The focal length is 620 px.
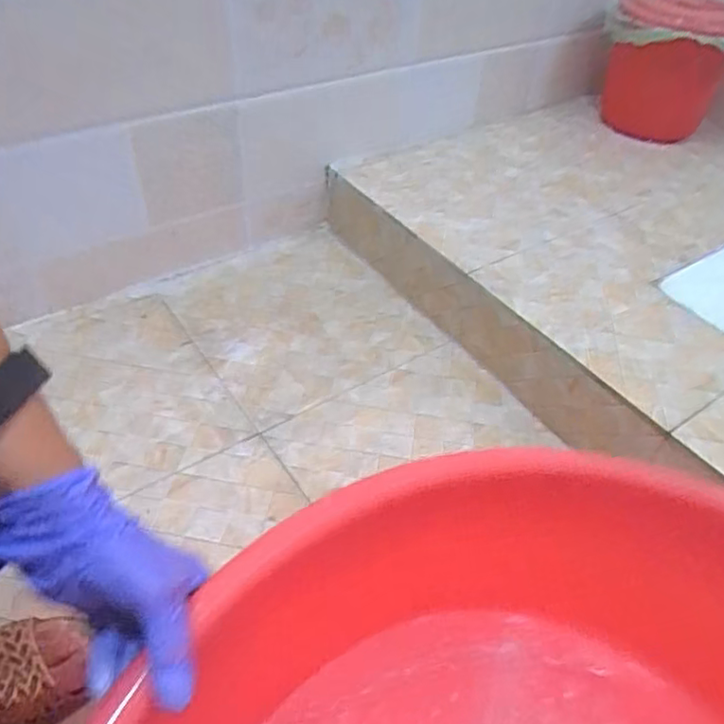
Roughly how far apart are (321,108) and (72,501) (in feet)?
2.285

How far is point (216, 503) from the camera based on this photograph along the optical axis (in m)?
0.642

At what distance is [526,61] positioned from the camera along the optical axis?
102.7 cm

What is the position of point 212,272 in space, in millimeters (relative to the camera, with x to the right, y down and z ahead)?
(-216, -130, 889)

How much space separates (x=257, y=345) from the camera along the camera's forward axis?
2.647 feet

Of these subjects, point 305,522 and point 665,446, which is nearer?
point 305,522

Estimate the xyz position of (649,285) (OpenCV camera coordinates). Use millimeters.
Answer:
(358, -96, 759)

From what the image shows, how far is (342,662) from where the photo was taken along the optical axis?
504 millimetres

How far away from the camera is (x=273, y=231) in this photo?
0.928m

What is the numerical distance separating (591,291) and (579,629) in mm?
396

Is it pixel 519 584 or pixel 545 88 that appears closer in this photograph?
pixel 519 584

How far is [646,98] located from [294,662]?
97.5 centimetres

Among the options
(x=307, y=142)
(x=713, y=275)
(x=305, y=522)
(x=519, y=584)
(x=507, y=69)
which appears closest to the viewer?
(x=305, y=522)

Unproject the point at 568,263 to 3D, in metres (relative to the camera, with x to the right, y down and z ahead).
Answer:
(0.267, -0.128, 0.789)

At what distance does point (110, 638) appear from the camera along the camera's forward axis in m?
0.352

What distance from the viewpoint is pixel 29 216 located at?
69.2cm

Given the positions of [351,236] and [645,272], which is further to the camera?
[351,236]

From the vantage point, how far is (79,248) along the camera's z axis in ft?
2.492

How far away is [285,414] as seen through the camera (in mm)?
728

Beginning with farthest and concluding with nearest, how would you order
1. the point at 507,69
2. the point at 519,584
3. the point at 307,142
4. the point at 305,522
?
the point at 507,69
the point at 307,142
the point at 519,584
the point at 305,522

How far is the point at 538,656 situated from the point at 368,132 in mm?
727

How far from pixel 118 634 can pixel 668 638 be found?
1.395 feet

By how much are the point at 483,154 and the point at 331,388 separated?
0.494 metres
